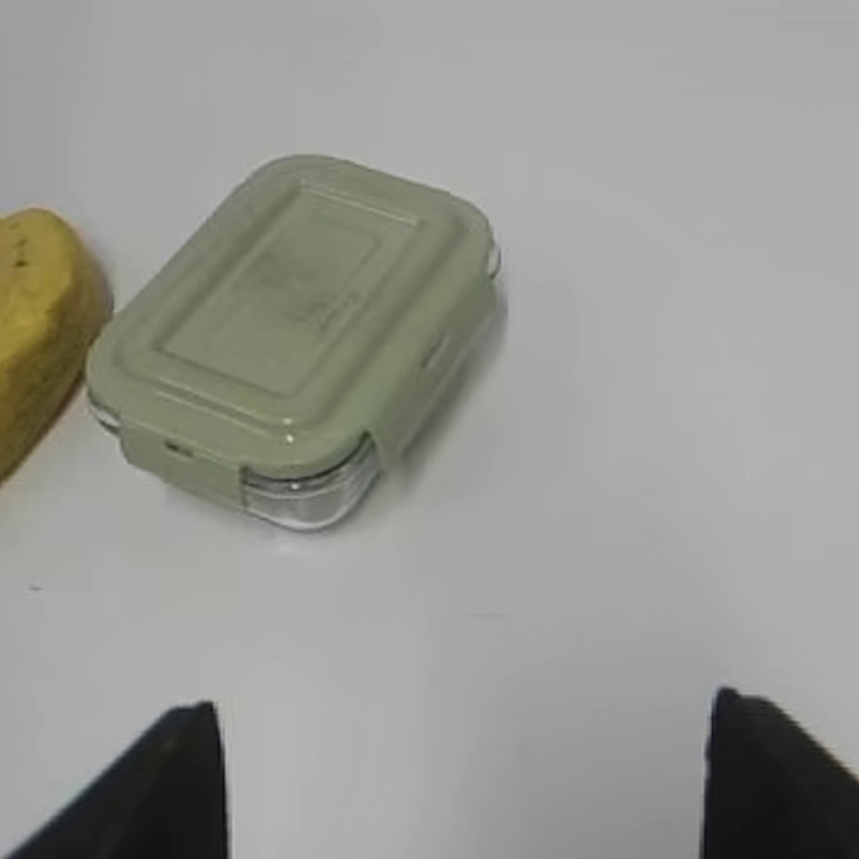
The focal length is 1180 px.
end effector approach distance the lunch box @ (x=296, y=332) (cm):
29.3
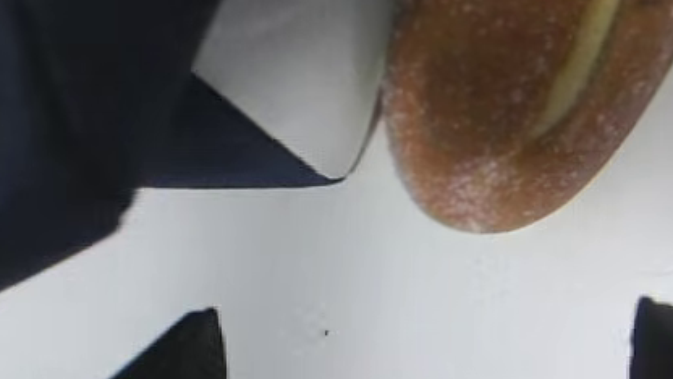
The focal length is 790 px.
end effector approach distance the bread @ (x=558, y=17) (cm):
7.2
